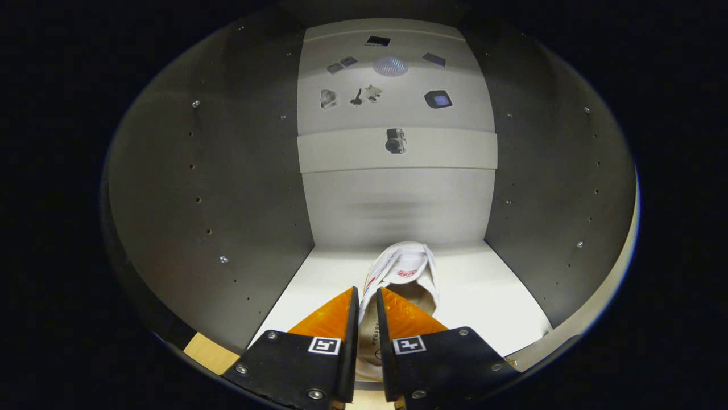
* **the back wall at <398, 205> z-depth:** 30 cm
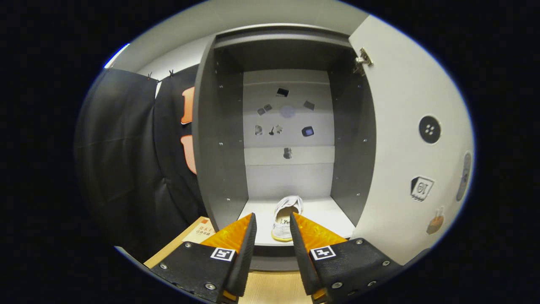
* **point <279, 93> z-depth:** 48 cm
